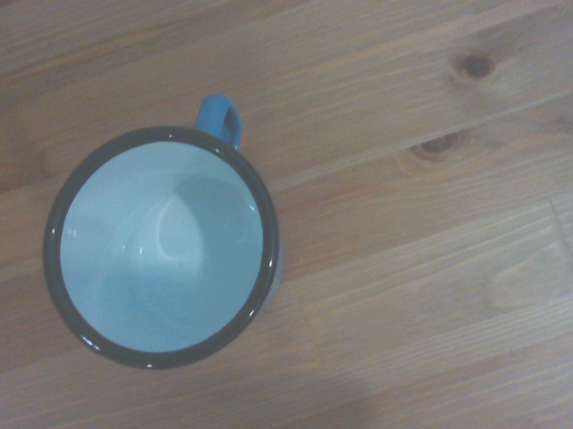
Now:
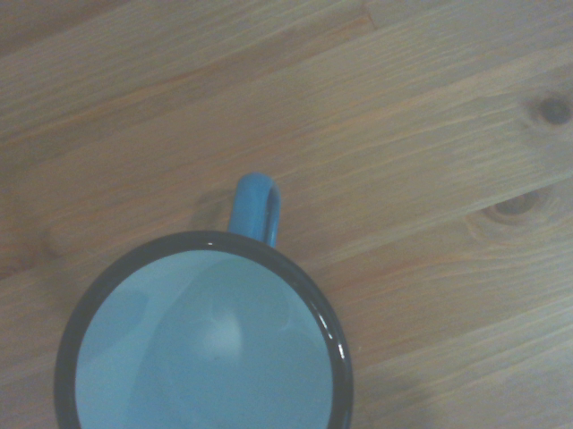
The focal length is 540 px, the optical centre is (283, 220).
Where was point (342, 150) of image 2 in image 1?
[297, 93]
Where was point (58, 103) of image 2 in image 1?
[57, 44]
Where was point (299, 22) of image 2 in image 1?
out of view
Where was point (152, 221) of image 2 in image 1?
hidden
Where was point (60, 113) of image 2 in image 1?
[58, 53]
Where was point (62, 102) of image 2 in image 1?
[60, 43]
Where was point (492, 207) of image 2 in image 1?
[419, 146]
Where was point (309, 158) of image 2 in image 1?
[268, 99]
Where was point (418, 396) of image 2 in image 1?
[347, 299]
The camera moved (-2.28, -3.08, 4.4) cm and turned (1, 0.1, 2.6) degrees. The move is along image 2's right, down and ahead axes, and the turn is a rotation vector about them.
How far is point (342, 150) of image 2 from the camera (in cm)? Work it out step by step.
Match in image 1: (297, 93)
Lens distortion: small
With the camera's turn undone = (297, 93) rotated by (-1, -0.1, -2.6) degrees = (290, 102)
Disparity in x = 290 − 342 = -52 px
Pixels from centre = 290 − 283 = 7 px
Depth = (focal length × move right − pixels from centre × move ahead) ÷ disparity = (540 × (-2.28) − 7 × 4.4) ÷ (-52) = (-1231.2 − 30.8) ÷ (-52) = -1262 ÷ (-52) = 24.3 cm
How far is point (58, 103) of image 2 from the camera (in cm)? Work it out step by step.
Match in image 1: (57, 44)
Lens distortion: small
With the camera's turn undone = (57, 44) rotated by (-1, -0.1, -2.6) degrees = (50, 65)
Disparity in y = 65 − 103 = -38 px
Pixels from centre = 65 − 220 = -155 px
Depth = (focal length × move down − pixels from centre × move ahead) ÷ disparity = (540 × (-3.08) − (-155) × 4.4) ÷ (-38) = (-1663.2 − (-682)) ÷ (-38) = -981.2 ÷ (-38) = 25.8 cm
